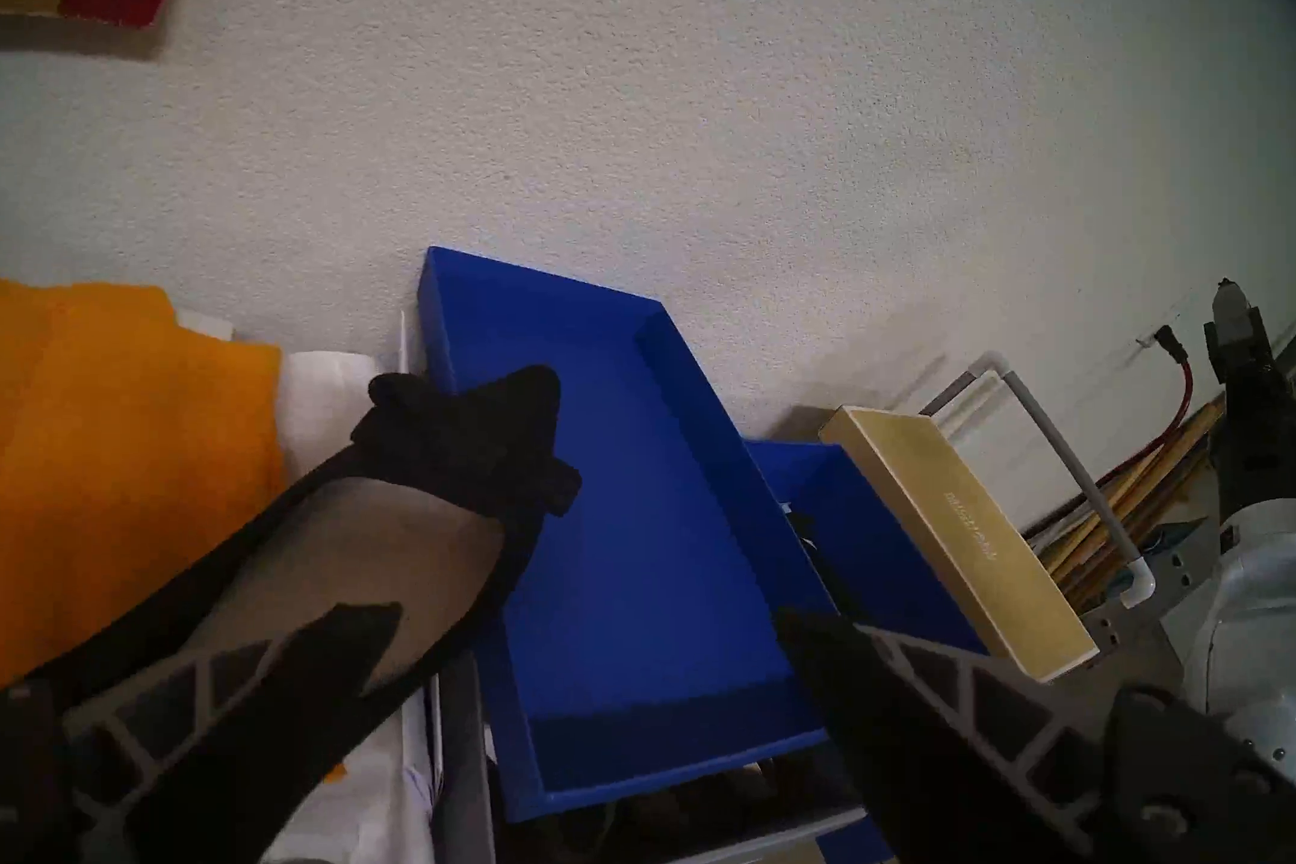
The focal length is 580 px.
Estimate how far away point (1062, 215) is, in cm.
46.8
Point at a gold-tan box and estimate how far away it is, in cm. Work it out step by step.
Position in the image: (965, 536)
Edge pixels: (860, 409), (1067, 669)
Size in the image = sqrt((1067 - 860)**2 + (669 - 409)**2) = 332 px
Real size ~ 28.1 cm
Distance = focal length * real size / size in the image = 580 * 28.1 / 332 = 49.1 cm
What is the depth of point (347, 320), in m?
0.368
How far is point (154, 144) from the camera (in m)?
0.246
